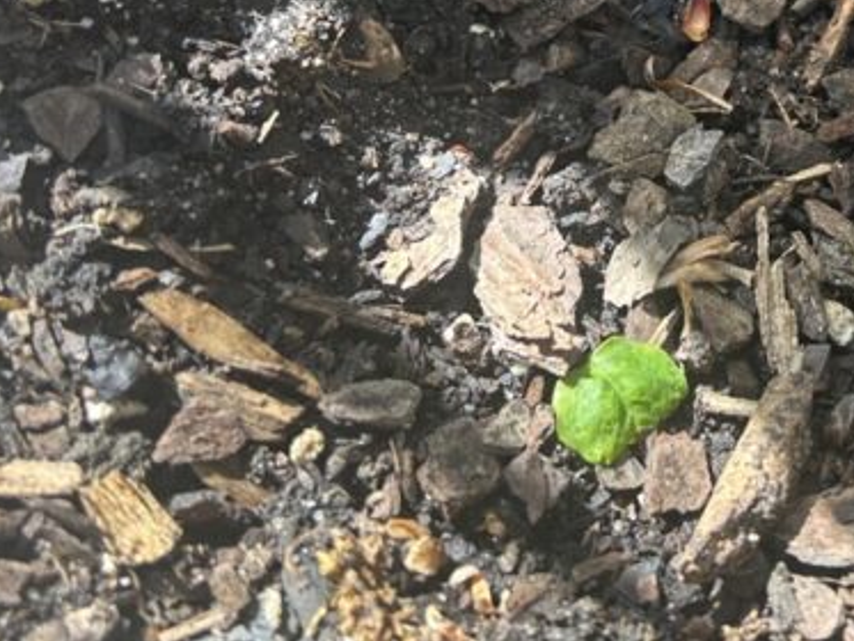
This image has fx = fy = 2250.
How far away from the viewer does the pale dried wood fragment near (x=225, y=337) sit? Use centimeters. approx. 29.5 centimeters
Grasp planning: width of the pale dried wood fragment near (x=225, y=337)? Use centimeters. approx. 0.6 centimeters
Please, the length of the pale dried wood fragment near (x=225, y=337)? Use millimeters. approx. 26 millimeters
